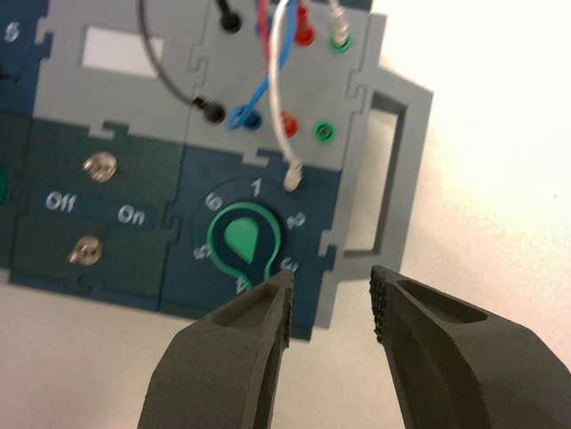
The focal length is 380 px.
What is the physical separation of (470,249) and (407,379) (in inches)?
9.36

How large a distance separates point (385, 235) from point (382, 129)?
117 mm

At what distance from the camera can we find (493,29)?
0.30 meters

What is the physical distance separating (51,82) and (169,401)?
24.7 centimetres

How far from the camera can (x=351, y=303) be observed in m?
0.32

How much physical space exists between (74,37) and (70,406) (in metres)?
0.31

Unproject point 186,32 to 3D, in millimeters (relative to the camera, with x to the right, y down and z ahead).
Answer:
(-61, -113, 239)

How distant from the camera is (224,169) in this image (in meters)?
0.24

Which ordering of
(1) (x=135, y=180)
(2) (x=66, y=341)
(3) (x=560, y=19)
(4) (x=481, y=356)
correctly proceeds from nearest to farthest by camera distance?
(4) (x=481, y=356), (1) (x=135, y=180), (3) (x=560, y=19), (2) (x=66, y=341)

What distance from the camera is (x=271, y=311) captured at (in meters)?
0.10

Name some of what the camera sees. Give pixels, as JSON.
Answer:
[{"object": "box", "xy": [372, 259]}]

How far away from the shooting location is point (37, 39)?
24.7 cm

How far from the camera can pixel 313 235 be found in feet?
0.78

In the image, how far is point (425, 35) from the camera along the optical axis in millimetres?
308

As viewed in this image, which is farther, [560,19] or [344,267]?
[560,19]

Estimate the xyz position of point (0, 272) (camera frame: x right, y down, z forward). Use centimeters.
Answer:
(-18.4, 3.7, 25.7)

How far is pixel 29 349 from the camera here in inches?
13.84

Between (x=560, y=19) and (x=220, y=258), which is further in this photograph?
(x=560, y=19)
